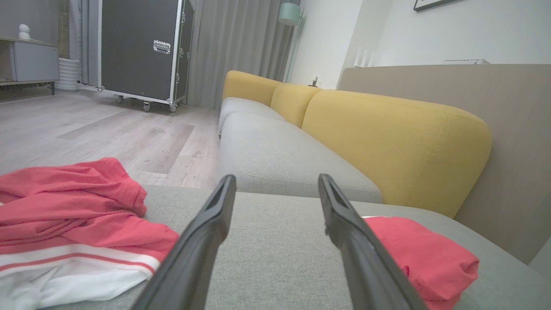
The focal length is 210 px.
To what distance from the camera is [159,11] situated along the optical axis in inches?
76.26

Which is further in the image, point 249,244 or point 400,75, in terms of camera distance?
point 400,75

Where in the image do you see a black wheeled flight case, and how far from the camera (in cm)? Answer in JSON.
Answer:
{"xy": [137, 47], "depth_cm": 200.7}

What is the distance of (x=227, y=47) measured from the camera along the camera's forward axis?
3149 mm

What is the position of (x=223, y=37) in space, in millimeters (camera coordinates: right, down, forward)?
(-773, -1893, 3088)

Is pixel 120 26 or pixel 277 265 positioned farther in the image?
pixel 120 26

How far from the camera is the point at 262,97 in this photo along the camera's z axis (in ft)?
8.862

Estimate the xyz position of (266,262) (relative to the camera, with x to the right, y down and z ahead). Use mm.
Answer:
(-11, 120, 257)

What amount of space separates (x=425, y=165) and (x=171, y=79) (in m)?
2.361

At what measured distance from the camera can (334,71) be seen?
6.344ft

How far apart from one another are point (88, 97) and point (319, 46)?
261.6cm

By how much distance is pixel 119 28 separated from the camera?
191.0 cm

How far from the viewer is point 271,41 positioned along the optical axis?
325.5 centimetres

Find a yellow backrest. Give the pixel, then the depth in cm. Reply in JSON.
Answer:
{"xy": [387, 137], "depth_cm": 84.4}

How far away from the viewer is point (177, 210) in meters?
0.316

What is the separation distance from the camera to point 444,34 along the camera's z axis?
1.252m

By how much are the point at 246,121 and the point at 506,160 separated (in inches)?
44.72

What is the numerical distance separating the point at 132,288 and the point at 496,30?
168.5 centimetres

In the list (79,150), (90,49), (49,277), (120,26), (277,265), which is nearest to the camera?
(49,277)
